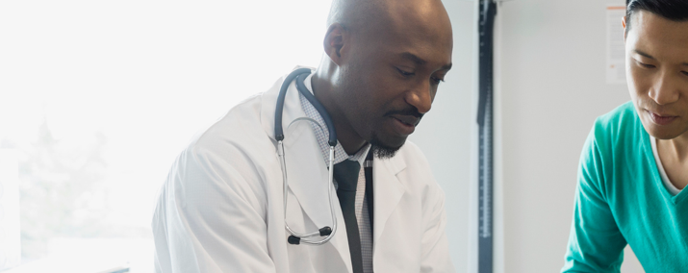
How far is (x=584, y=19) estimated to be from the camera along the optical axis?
8.52ft

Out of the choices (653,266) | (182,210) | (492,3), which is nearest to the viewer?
(182,210)

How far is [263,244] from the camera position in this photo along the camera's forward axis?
3.95 feet

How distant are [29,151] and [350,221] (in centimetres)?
159

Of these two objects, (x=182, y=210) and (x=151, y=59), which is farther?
(x=151, y=59)

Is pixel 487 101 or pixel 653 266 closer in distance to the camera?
pixel 653 266

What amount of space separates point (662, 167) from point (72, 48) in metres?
1.89

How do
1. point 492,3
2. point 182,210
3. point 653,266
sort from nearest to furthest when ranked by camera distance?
point 182,210 < point 653,266 < point 492,3

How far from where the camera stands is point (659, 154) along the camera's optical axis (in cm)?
144

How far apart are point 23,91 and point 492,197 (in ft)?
5.29

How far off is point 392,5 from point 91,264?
1.27m

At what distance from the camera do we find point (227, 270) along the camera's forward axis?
1.13 m

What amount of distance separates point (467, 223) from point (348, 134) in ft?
4.22

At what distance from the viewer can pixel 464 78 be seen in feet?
8.49

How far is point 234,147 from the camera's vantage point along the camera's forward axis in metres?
1.23

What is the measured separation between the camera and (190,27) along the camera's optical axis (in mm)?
2545

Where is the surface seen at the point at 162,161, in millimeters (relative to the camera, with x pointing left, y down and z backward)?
(632, 85, -2566)

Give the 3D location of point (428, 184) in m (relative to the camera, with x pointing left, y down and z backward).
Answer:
(-0.17, 0.10, -1.57)

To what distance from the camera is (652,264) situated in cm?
146

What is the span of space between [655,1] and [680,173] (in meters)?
0.33

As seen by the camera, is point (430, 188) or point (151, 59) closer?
point (430, 188)

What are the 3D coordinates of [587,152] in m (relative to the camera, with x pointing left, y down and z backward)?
(-0.47, 0.03, -1.57)

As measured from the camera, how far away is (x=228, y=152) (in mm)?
1220
